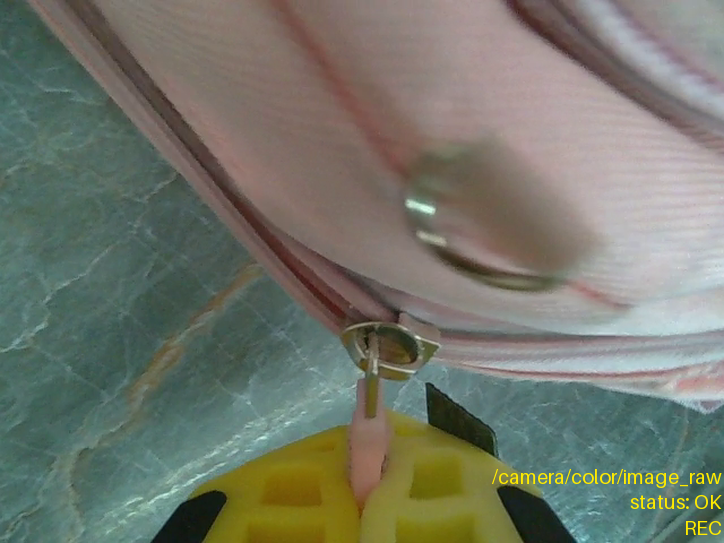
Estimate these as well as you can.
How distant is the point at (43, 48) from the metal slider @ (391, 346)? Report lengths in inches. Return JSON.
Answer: {"estimate_in": 4.1}
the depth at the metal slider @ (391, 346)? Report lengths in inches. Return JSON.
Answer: {"estimate_in": 3.3}
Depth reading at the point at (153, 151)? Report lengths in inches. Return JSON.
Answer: {"estimate_in": 4.5}
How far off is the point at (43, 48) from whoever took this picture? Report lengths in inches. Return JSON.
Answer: {"estimate_in": 4.0}
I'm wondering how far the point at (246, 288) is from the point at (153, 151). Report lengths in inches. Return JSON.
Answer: {"estimate_in": 1.7}
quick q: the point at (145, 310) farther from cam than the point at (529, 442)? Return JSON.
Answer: {"estimate": false}
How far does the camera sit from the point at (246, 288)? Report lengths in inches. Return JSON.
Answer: {"estimate_in": 4.9}
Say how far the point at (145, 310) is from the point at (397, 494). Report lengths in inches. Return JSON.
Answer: {"estimate_in": 3.3}
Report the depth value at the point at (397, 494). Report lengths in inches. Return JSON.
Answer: {"estimate_in": 2.5}
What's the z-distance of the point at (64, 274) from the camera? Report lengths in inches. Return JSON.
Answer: {"estimate_in": 4.3}
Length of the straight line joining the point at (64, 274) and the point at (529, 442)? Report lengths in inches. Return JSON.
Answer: {"estimate_in": 6.5}
